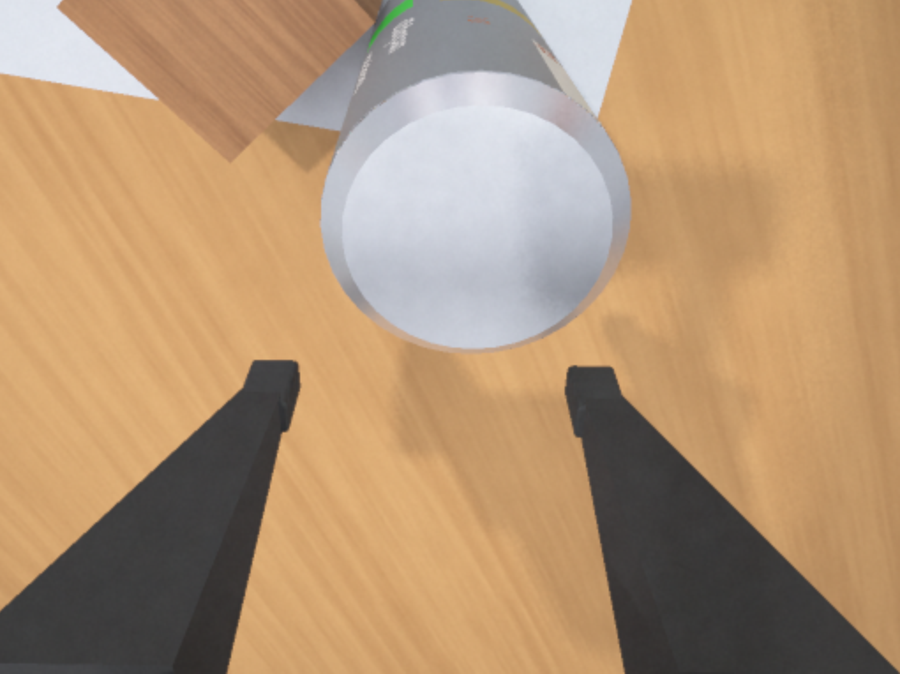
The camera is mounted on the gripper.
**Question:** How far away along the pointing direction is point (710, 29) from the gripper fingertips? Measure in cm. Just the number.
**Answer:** 11.7

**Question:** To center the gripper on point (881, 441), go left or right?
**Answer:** right

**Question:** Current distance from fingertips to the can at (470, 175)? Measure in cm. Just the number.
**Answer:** 5.8

